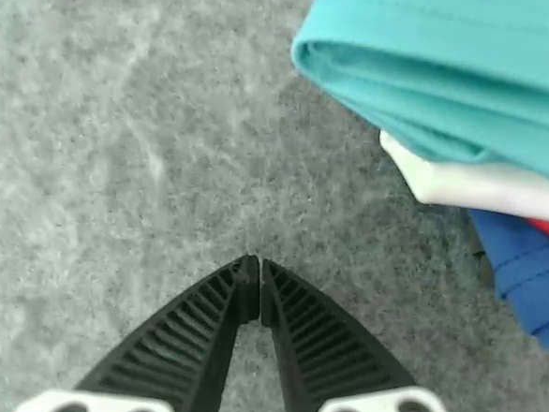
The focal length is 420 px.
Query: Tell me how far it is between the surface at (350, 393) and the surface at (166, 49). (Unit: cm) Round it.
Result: 12 cm
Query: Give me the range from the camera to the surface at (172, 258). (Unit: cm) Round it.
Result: 13 cm
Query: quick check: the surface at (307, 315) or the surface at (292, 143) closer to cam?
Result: the surface at (307, 315)
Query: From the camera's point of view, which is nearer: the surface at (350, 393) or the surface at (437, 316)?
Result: the surface at (350, 393)
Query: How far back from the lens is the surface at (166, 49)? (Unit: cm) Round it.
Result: 14 cm
